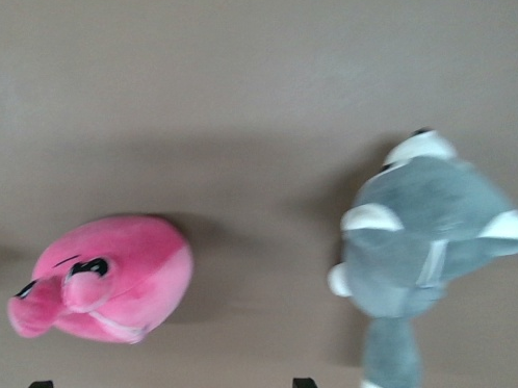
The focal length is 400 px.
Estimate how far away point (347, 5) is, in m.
0.410
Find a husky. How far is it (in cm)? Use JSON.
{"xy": [417, 254], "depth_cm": 32.4}
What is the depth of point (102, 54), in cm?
47.4
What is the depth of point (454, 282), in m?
0.469
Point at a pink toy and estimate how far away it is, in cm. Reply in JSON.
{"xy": [110, 281], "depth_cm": 37.3}
